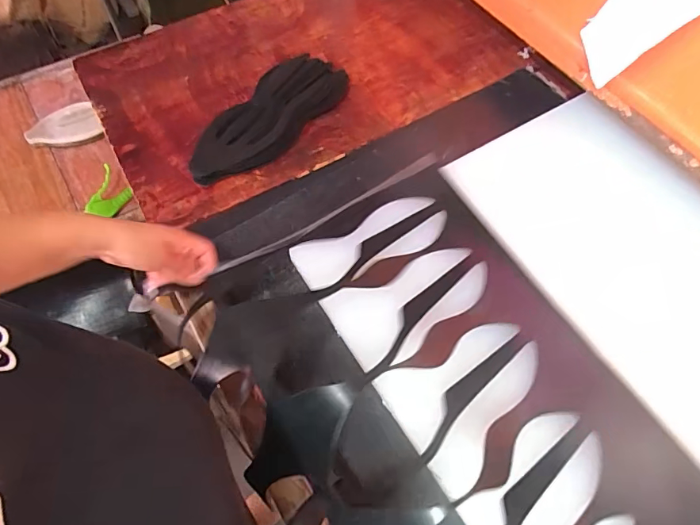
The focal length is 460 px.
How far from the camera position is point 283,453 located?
0.395m

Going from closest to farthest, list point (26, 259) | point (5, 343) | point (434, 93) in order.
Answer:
point (5, 343) < point (26, 259) < point (434, 93)

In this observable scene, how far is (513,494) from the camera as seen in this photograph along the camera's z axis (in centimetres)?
42.6

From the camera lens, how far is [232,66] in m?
0.749

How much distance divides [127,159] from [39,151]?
1.421 ft

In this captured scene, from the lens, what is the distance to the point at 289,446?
1.283 feet

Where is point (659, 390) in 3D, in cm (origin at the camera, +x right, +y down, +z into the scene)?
(36.4, 15.1, 55.7)

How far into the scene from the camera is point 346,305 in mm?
517

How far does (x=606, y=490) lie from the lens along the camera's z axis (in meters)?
0.432

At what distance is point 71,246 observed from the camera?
429 mm

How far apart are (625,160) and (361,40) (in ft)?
1.502

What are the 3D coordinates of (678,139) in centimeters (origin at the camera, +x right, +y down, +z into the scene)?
(38.4, -14.3, 55.4)

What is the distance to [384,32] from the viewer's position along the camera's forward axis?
2.647 ft

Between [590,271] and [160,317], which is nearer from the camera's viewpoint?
[160,317]

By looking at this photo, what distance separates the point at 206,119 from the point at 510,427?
1.891 ft

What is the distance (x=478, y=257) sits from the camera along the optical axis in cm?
55.0

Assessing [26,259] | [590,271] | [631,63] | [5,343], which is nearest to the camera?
[5,343]

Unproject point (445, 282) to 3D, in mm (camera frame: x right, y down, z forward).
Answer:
(109, 23, 529)

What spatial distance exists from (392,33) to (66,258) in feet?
2.104

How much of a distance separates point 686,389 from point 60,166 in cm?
111.8

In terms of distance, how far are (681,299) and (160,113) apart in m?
0.752

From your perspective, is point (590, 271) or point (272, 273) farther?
point (590, 271)

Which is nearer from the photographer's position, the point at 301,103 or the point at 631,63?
the point at 631,63
